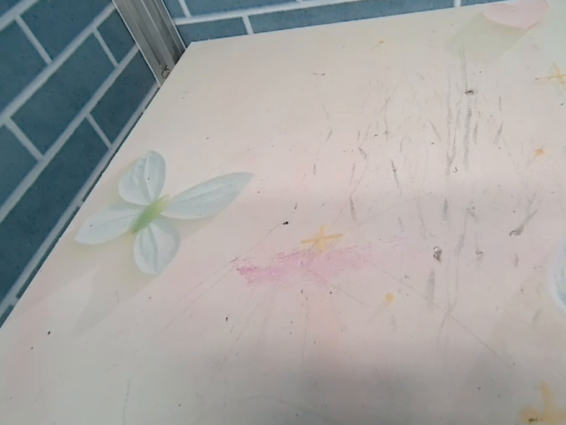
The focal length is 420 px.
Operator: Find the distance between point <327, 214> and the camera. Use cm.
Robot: 24.9 cm
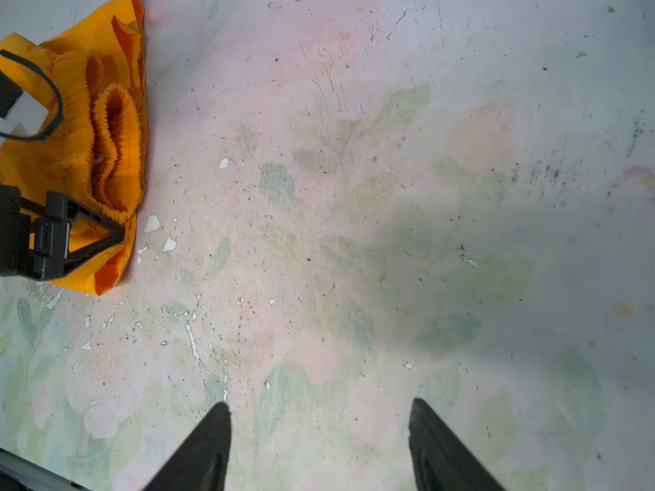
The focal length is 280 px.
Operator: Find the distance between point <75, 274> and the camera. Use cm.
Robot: 25.3 cm
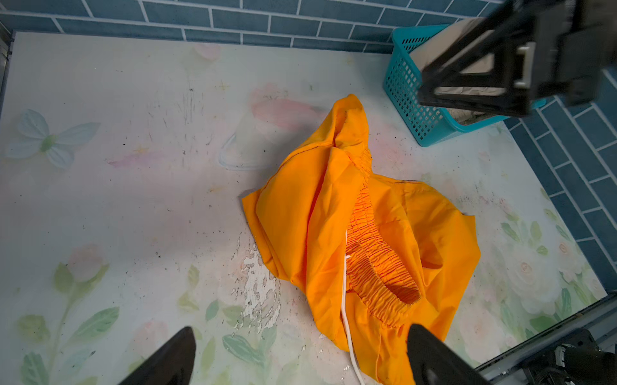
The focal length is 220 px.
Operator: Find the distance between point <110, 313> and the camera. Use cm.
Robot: 27.8 cm
